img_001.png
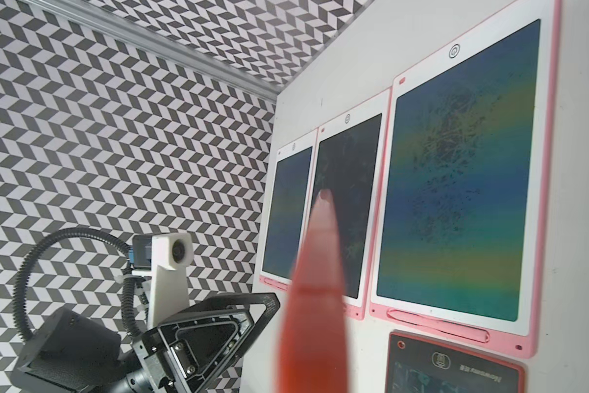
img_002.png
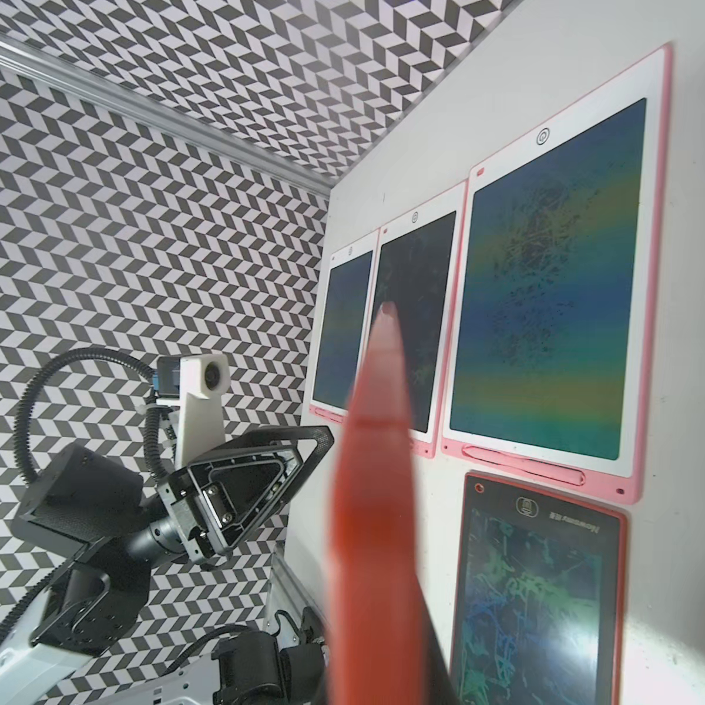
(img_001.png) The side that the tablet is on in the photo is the right.
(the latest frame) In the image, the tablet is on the right.
